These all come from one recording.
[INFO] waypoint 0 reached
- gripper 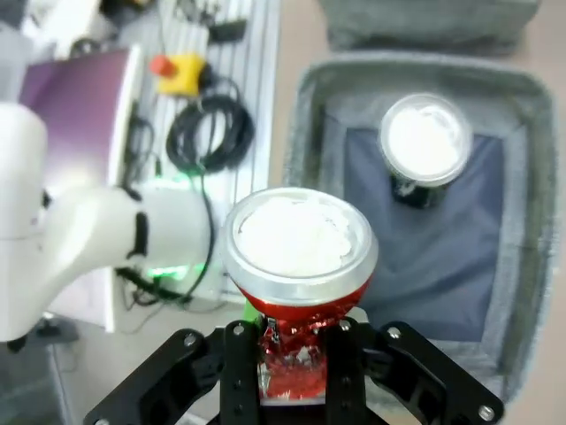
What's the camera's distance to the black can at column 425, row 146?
About 0.173 meters.
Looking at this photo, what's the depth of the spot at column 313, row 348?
About 0.108 meters.
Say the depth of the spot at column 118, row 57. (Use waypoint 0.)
About 0.569 meters.
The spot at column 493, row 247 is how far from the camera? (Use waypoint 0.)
About 0.259 meters.
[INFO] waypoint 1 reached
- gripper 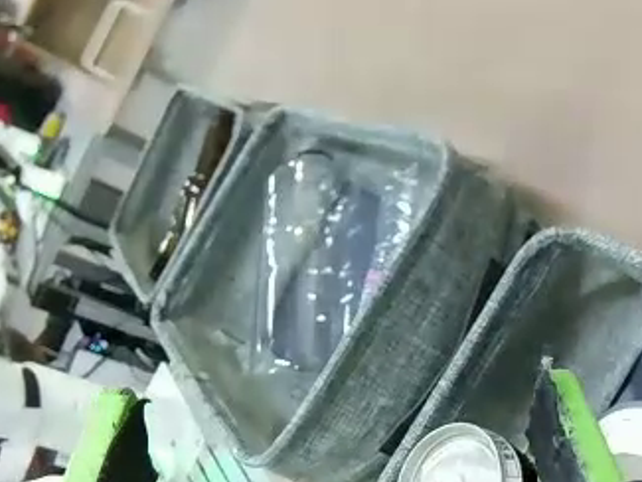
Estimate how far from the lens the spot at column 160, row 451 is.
About 0.955 meters.
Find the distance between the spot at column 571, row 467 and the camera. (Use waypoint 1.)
About 0.114 meters.
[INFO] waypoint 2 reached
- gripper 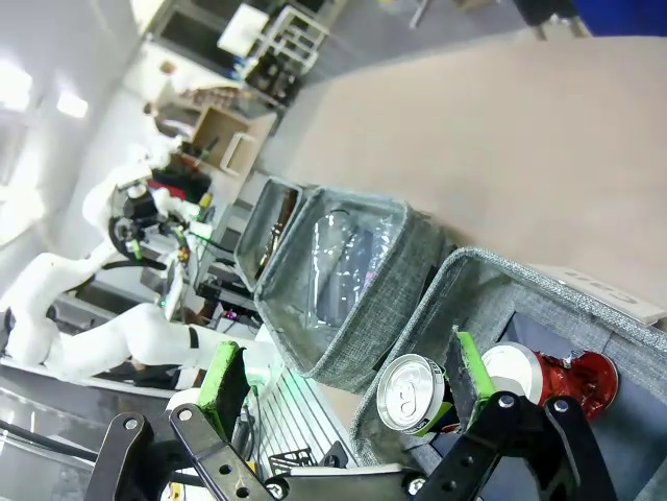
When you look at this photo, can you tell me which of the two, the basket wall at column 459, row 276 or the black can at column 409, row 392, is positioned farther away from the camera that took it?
The basket wall.
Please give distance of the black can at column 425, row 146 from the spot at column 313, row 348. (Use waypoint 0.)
About 0.131 meters.
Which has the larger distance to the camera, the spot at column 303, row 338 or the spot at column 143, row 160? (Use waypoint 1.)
The spot at column 143, row 160.
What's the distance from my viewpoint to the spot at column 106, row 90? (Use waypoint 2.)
About 3.554 meters.
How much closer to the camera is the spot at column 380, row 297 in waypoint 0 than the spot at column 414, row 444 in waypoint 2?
0.056 meters.
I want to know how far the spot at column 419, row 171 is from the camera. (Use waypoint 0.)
About 0.175 meters.
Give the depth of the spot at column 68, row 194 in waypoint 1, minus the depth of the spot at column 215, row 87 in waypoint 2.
-2.222 meters.
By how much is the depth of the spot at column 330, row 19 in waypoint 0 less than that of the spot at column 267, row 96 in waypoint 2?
4.407 meters.
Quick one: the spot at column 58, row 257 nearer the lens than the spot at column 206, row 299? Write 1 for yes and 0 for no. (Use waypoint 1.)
0
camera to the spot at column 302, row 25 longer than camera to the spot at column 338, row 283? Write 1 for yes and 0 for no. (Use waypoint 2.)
1
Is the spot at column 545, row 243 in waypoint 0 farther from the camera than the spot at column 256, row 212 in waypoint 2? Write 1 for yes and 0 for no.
0
